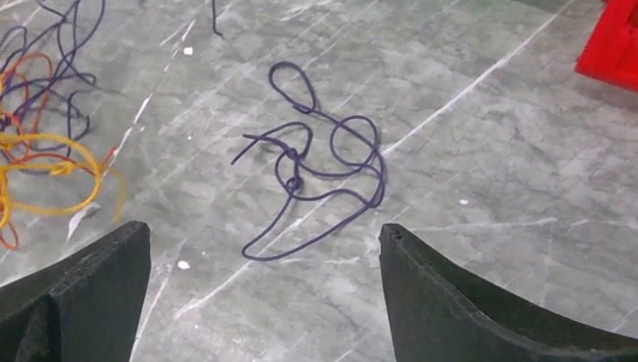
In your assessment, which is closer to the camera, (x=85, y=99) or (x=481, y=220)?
(x=481, y=220)

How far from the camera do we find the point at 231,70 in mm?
338

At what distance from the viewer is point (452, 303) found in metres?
0.089

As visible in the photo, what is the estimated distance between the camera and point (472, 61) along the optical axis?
11.99 inches

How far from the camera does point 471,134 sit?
299 mm

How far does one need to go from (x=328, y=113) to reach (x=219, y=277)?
120 mm

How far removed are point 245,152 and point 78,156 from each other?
0.125 m

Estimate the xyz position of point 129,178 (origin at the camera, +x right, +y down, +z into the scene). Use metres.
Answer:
(-0.128, -0.002, 0.341)

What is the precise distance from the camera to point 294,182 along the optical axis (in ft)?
1.038

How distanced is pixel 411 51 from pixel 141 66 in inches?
7.21

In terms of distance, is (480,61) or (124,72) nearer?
(480,61)

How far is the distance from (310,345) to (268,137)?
125 mm

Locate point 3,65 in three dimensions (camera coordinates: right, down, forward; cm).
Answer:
(-24.4, -8.9, 38.1)

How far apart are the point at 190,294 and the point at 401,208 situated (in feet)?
0.455

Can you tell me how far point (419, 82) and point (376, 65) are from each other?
0.028 meters

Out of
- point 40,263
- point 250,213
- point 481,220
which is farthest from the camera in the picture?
point 40,263

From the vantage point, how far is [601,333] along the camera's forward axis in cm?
7.7

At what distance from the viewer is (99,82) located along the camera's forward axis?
0.359m

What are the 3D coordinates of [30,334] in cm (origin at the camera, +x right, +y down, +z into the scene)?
(-4.4, 2.3, 7.6)

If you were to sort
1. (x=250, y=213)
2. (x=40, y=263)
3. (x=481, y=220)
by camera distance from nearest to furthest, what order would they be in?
(x=481, y=220) → (x=250, y=213) → (x=40, y=263)

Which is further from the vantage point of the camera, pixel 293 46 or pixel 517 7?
pixel 293 46

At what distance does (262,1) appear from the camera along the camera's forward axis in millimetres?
340

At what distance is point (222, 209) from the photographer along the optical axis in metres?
0.323
